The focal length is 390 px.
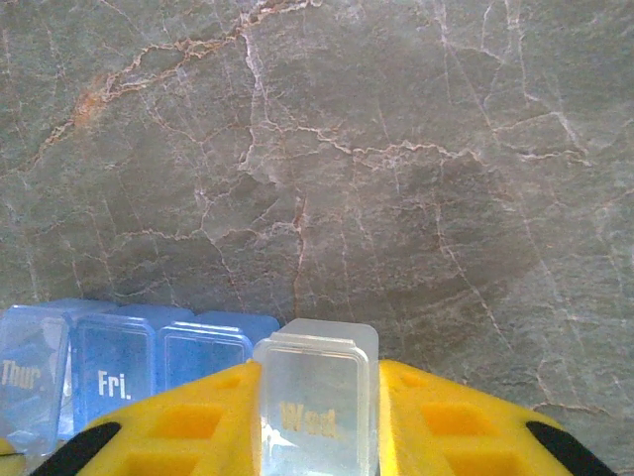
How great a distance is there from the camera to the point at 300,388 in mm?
92

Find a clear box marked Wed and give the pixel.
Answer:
(315, 392)

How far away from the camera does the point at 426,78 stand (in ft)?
0.327

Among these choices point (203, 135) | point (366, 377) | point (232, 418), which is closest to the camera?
point (232, 418)

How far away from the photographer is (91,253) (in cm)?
13.5

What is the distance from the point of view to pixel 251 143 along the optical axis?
0.115 metres

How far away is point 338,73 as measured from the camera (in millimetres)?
106

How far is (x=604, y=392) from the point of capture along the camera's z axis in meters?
0.093

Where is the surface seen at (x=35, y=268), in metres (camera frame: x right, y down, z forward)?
(-0.106, 0.012, 0.143)

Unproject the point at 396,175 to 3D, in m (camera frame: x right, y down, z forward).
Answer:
(0.020, -0.016, 0.104)

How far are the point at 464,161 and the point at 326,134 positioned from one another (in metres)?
0.037

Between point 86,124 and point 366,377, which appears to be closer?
point 366,377

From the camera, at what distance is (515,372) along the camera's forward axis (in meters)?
0.099

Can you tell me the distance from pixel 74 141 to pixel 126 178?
25mm

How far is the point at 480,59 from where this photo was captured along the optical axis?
0.096 meters

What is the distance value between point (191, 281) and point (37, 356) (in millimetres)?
50

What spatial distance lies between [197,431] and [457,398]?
48 millimetres

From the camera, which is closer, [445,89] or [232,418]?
[232,418]
